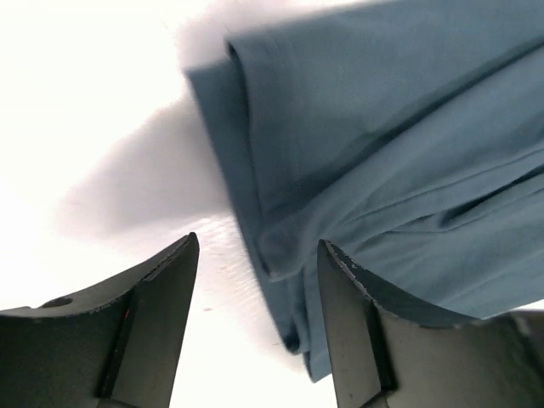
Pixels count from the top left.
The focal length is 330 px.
[request] Seen from the camera, which is farther off, the spot at pixel (x=82, y=386) or the spot at pixel (x=48, y=36)?
[reply] the spot at pixel (x=48, y=36)
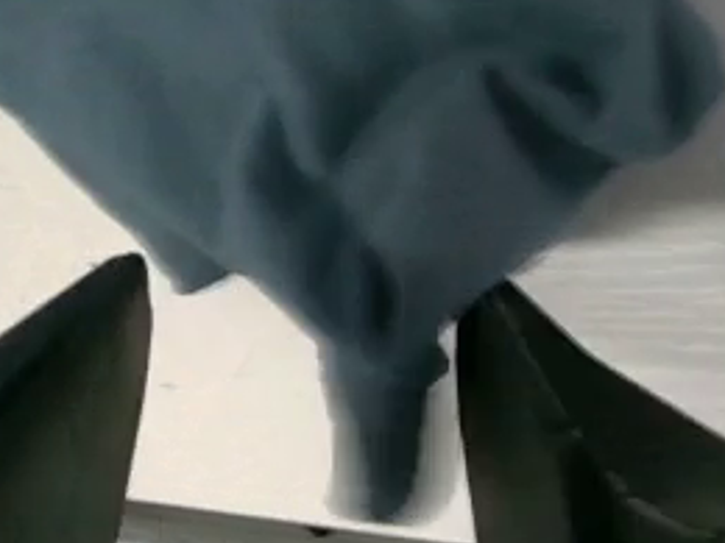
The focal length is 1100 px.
[request] Seen from the camera, which is farther off, the spot at pixel (x=394, y=382) or the spot at pixel (x=481, y=366)?
[reply] the spot at pixel (x=394, y=382)
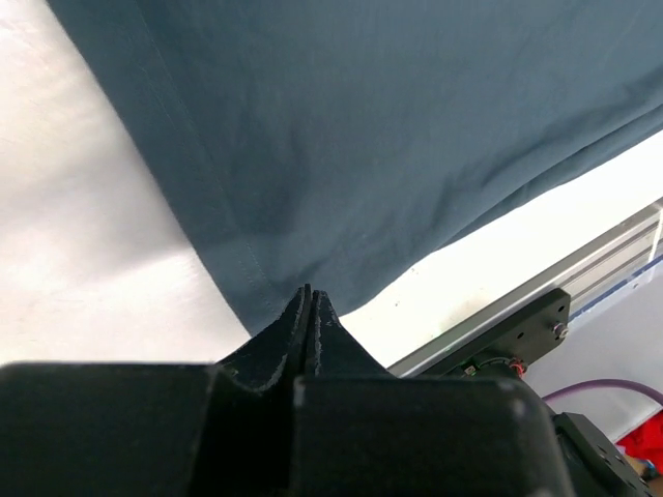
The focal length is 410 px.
[request] Seen from the camera, which is farther off, the spot at pixel (x=635, y=191) or the spot at pixel (x=148, y=125)?
[reply] the spot at pixel (x=635, y=191)
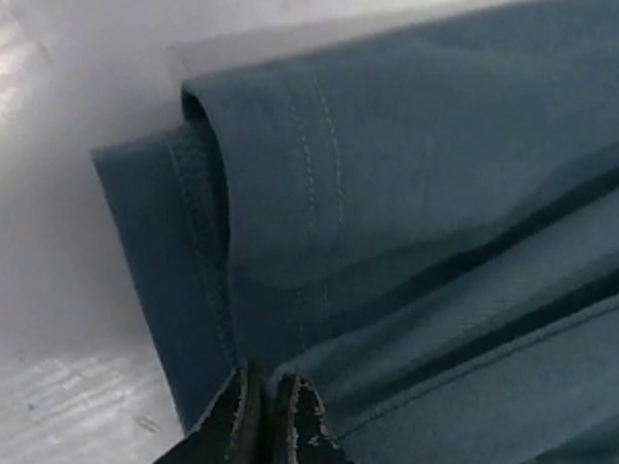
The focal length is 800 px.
[request] Seen from the camera, which is farther off, the spot at pixel (x=37, y=19) or the spot at pixel (x=595, y=41)?
[reply] the spot at pixel (x=595, y=41)
